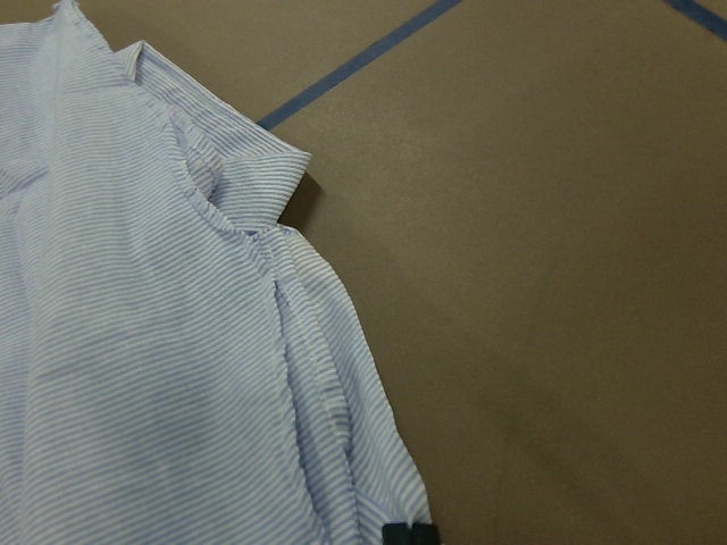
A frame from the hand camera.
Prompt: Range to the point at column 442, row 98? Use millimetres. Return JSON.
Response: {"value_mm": 273}

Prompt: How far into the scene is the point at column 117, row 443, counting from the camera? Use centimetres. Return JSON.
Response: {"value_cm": 19.9}

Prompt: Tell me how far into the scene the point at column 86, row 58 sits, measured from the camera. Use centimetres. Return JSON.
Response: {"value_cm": 31.0}

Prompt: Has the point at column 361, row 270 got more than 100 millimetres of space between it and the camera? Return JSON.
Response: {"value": true}

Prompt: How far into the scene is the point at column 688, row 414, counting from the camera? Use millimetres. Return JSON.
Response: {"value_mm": 193}

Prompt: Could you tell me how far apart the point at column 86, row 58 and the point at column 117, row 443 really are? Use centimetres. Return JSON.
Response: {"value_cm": 23.2}

